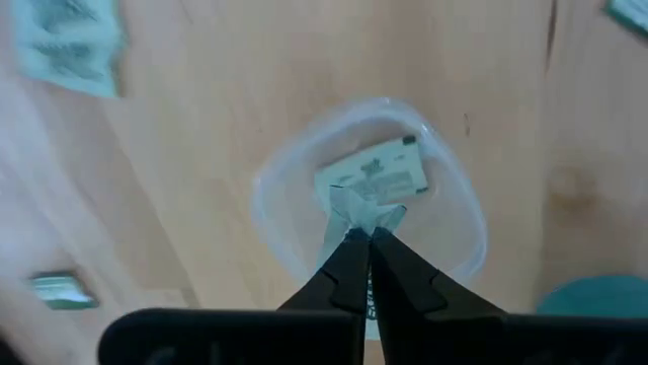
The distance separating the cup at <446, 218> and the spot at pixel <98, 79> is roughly 21.0 cm.
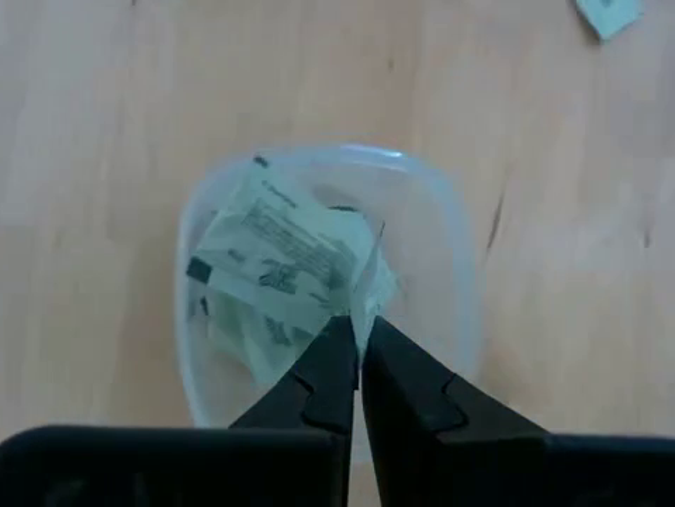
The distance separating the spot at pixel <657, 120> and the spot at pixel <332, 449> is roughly 27.3 cm.
